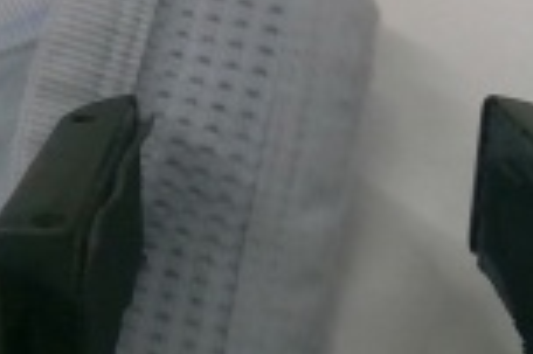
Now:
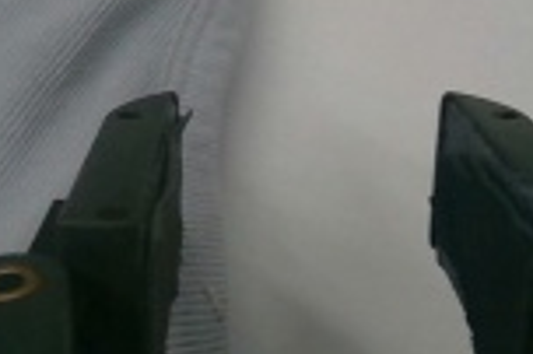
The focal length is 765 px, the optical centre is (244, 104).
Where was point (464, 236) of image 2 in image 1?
on the gripper
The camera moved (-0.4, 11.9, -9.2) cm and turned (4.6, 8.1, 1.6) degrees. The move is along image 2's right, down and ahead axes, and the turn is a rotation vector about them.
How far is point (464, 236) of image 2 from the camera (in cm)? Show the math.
In image 1: it moves with the camera, so can't triangulate
Depth ≈ 8.9 cm
